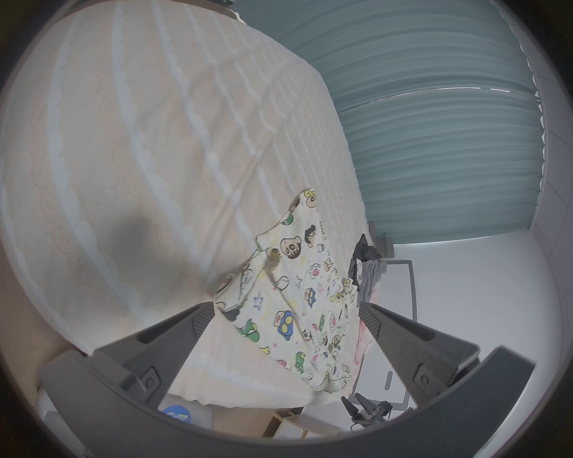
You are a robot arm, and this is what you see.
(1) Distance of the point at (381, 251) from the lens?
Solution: ~1.717 meters
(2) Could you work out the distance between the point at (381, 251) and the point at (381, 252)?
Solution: ~0.009 meters
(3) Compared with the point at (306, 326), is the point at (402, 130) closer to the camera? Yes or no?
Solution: No
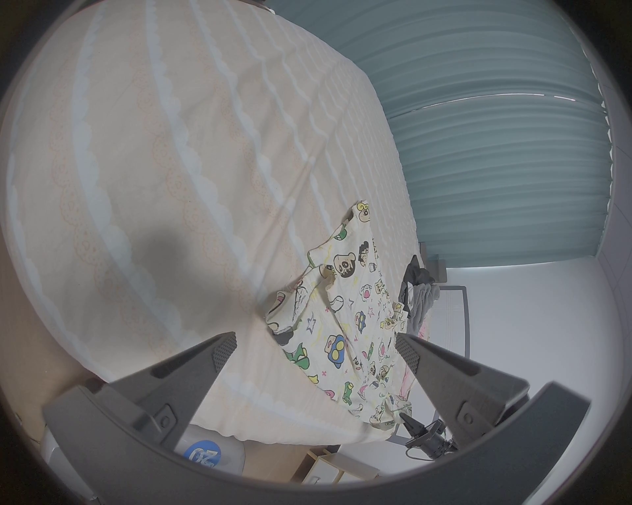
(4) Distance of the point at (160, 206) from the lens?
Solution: ~0.093 meters
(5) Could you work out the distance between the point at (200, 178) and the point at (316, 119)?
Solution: ~0.241 meters
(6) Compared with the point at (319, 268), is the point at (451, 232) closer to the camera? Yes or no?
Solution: No
